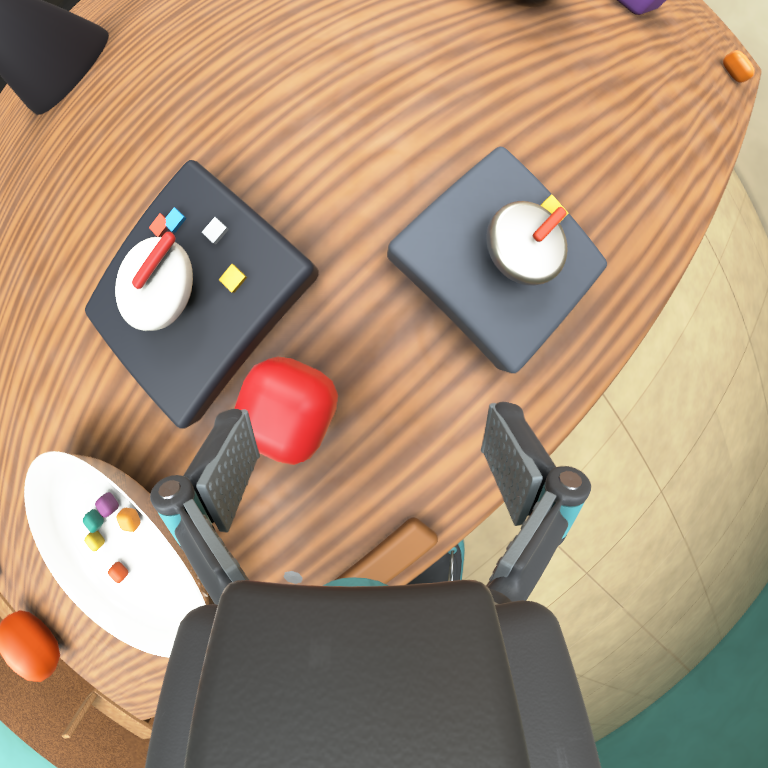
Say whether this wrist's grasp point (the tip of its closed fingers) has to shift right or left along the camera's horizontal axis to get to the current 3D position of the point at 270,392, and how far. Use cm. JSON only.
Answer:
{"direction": "left", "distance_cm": 5.2}

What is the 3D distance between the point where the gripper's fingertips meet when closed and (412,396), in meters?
0.093

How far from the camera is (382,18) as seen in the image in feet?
0.561

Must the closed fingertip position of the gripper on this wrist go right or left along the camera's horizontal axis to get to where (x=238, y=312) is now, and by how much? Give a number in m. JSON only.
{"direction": "left", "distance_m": 0.079}

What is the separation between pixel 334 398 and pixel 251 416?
0.048 m

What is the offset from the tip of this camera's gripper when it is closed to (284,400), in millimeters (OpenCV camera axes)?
(-45, -11, 32)

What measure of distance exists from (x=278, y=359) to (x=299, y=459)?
0.058 m

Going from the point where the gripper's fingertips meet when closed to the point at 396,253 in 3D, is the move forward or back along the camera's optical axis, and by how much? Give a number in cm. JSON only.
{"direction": "forward", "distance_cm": 4.7}

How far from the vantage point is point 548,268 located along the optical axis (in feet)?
0.518

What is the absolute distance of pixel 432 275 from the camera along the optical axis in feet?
0.599

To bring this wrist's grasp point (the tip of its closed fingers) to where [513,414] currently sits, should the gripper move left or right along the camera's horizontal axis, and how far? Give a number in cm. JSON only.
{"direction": "right", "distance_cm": 5.5}

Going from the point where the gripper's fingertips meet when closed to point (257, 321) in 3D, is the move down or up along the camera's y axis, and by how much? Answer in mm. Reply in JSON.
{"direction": "up", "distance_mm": 55}

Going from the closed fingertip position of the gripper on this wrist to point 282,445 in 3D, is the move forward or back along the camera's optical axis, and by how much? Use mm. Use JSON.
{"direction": "forward", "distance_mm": 35}

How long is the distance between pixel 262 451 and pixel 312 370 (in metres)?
0.055

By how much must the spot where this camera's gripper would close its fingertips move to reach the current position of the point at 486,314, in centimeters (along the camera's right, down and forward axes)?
(6.6, -5.9, 5.2)

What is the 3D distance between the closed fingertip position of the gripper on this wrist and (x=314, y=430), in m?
0.050

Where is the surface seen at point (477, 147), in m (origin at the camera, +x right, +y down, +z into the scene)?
(0.068, -0.172, 0.197)

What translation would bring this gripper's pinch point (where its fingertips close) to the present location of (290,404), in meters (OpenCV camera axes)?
(-0.041, -0.009, 0.032)

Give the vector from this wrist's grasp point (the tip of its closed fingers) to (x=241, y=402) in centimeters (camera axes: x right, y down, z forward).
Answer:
(-7.1, -0.9, 3.5)

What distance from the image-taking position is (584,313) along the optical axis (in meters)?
0.218
